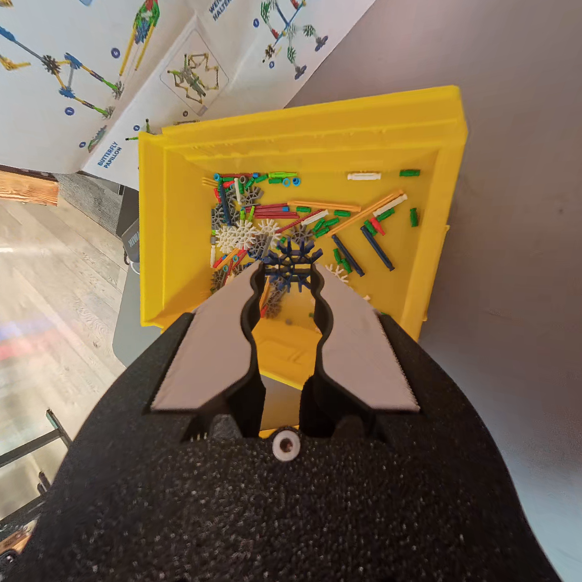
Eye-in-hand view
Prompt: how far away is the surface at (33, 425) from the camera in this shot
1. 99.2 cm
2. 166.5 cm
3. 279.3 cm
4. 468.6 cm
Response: 3. 279.3 cm

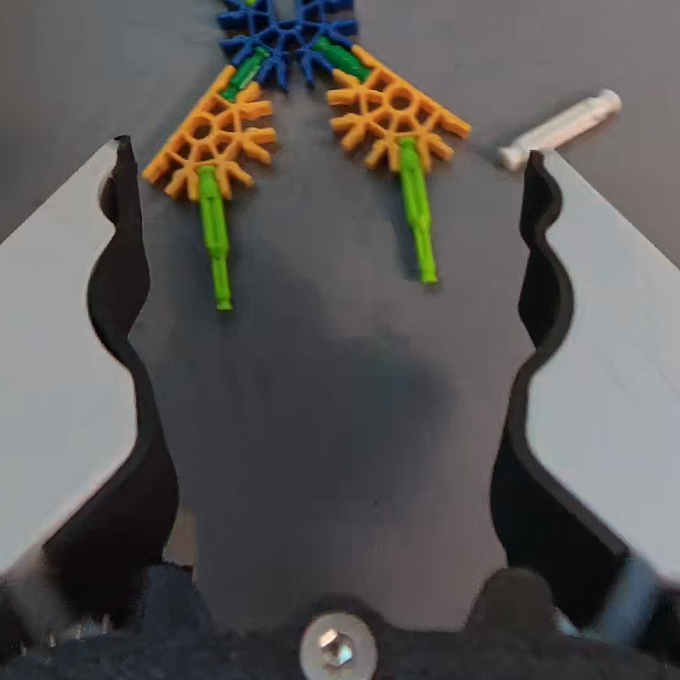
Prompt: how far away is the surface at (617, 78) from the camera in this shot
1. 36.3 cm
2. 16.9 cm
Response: 2. 16.9 cm

